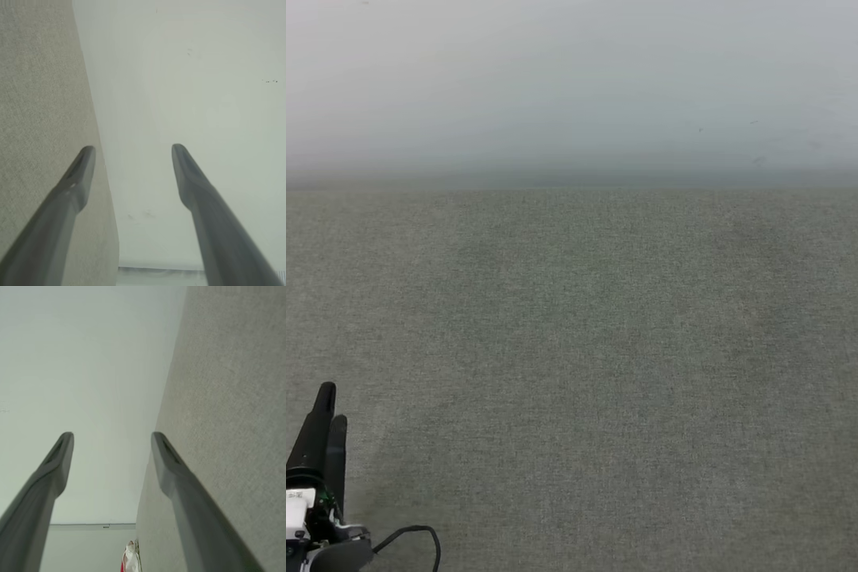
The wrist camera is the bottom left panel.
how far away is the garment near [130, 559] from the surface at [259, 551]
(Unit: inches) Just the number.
22.2
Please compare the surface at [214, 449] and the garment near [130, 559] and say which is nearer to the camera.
surface at [214, 449]
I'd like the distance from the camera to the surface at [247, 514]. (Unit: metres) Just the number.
0.187
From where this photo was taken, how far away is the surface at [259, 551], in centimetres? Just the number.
17.5
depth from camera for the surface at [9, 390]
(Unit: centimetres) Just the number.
57.3
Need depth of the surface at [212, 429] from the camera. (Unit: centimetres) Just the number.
23.6
